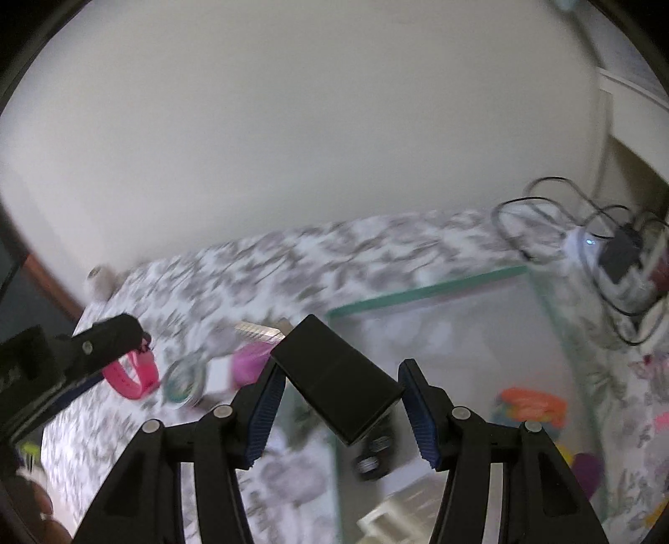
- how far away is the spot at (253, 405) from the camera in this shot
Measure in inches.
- Roughly 3.2 inches.
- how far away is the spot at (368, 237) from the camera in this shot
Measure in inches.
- Roughly 14.2 inches.
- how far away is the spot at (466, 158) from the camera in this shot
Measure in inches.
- Roughly 12.7 inches.
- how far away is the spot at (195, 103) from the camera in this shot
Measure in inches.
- Roughly 11.0 inches.
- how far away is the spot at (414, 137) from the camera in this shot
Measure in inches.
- Roughly 12.4 inches.
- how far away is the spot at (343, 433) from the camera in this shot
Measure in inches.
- Roughly 3.4 inches.
